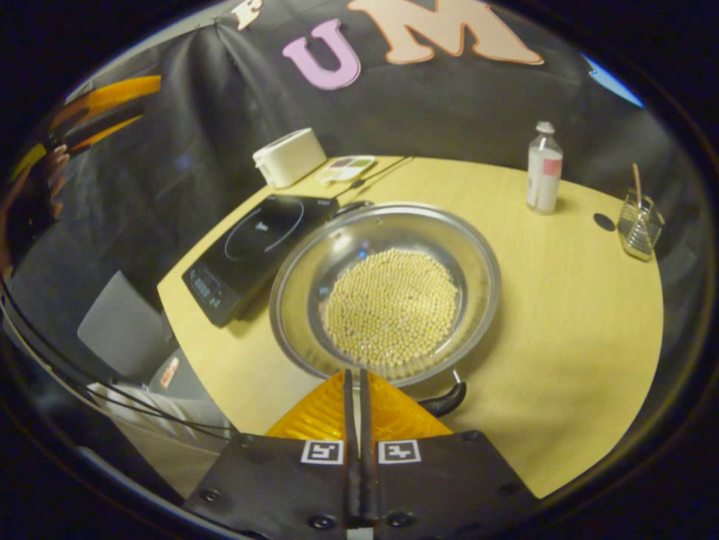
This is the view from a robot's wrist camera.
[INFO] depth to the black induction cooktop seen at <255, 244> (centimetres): 42
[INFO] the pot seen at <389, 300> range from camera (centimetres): 30
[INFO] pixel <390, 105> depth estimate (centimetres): 51
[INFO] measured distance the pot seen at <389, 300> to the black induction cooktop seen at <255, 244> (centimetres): 28
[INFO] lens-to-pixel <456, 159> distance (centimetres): 57
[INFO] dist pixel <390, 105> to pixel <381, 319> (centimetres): 62
